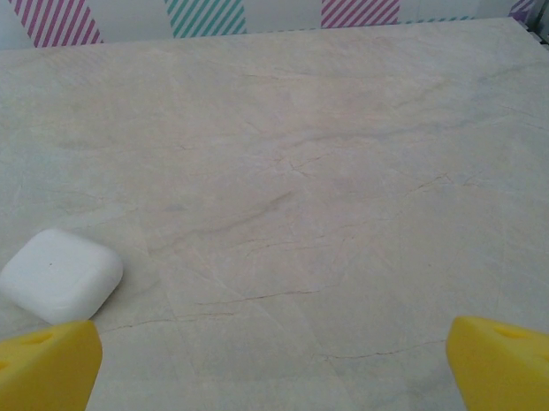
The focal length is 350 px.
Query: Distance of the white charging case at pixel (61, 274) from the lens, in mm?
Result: approximately 171 millimeters
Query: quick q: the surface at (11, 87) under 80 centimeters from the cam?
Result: yes
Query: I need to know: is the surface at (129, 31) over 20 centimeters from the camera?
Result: yes
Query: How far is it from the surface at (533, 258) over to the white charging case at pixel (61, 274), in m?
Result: approximately 0.245 meters
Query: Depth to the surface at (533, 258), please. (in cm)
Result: approximately 18.6 centimeters
